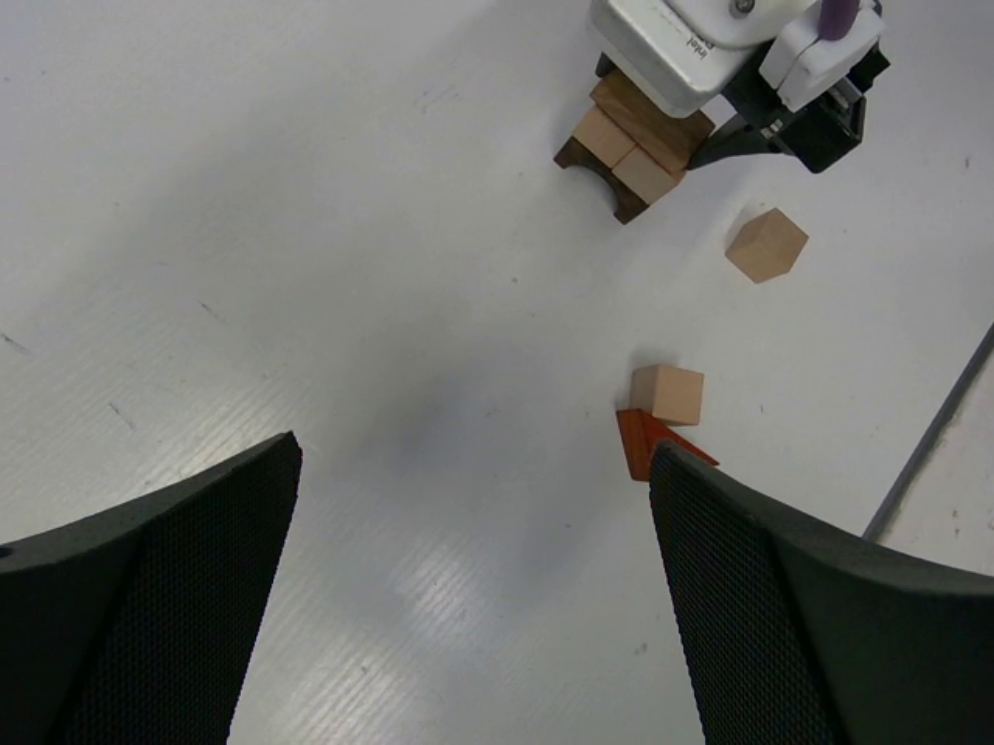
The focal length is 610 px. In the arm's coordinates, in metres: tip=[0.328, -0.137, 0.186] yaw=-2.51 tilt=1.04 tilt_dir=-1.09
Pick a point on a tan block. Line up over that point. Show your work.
Tan block: pixel (595, 132)
Spot straight below the gripper: (402, 454)
Gap right in the image ≈ 0.092 m
Gap up in the image ≈ 0.171 m
Image right, in the arm's axes = (cos(yaw), sin(yaw)) = (cos(-2.51), sin(-2.51)) = (-0.807, -0.590)
Image up, in the arm's axes = (-sin(yaw), cos(yaw)) = (0.590, -0.807)
Move = gap right × image right + gap up × image up = 0.092 × (-0.807, -0.590) + 0.171 × (0.590, -0.807) = (0.027, -0.192) m
Target = tip + move = (0.328, -0.137) + (0.027, -0.192) = (0.355, -0.329) m
Distance to move = √(0.027² + (-0.192)²) = 0.194 m
Lined up already (within 0.02 m)? 0.194 ≥ 0.02, so no
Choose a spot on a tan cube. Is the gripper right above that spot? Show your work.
Tan cube: pixel (668, 391)
Spot straight below the gripper: (402, 454)
Gap right in the image ≈ 0.142 m
Gap up in the image ≈ 0.036 m
Image right, in the arm's axes = (cos(yaw), sin(yaw)) = (cos(-2.51), sin(-2.51)) = (-0.807, -0.590)
Image up, in the arm's axes = (-sin(yaw), cos(yaw)) = (0.590, -0.807)
Move = gap right × image right + gap up × image up = 0.142 × (-0.807, -0.590) + 0.036 × (0.590, -0.807) = (-0.093, -0.113) m
Target = tip + move = (0.328, -0.137) + (-0.093, -0.113) = (0.235, -0.250) m
Distance to move = √((-0.093)² + (-0.113)²) = 0.146 m
Lined up (within 0.02 m)? 0.146 ≥ 0.02, so no
